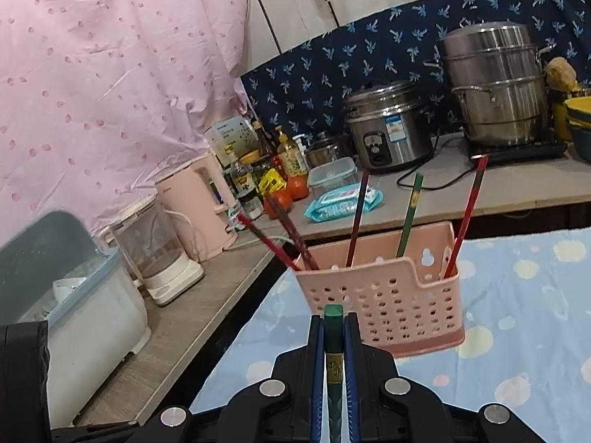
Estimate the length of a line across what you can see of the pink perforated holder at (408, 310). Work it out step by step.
Real size ≈ 17.7 cm
Opposite edges: (311, 309), (459, 282)
Apparent size = √((459 - 311)² + (309 - 282)²) = 150 px
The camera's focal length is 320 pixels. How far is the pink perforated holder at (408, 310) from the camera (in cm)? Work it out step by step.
Distance = focal length × real size / apparent size = 320 × 17.7 / 150 = 37.8 cm
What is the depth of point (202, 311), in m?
0.561
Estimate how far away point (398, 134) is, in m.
0.872
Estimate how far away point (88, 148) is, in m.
0.626
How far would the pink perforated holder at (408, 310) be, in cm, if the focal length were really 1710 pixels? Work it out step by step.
Distance = focal length × real size / apparent size = 1710 × 17.7 / 150 = 201.8 cm
